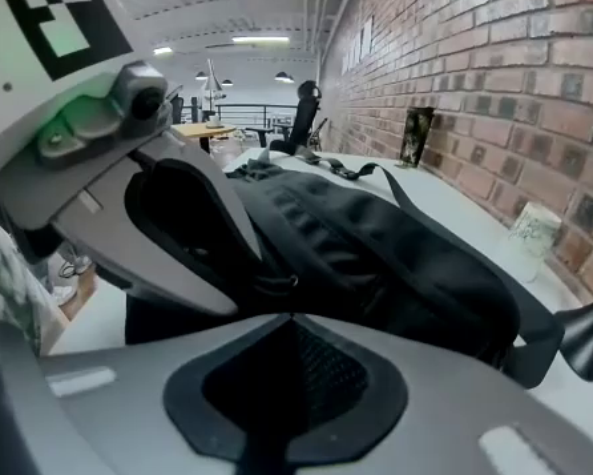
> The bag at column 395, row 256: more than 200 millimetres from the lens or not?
no
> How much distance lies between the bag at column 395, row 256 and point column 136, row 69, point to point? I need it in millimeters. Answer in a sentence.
My estimate is 173 millimetres.
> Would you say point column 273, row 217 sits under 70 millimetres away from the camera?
no
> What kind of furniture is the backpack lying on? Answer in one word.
Table
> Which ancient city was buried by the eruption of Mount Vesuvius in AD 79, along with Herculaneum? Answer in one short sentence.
The city of Pompeii was buried.
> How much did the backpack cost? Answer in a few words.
Can't tell from the photo.
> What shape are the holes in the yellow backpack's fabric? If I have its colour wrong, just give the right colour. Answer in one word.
Black
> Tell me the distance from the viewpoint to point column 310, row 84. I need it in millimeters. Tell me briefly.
About 1365 millimetres from the camera.
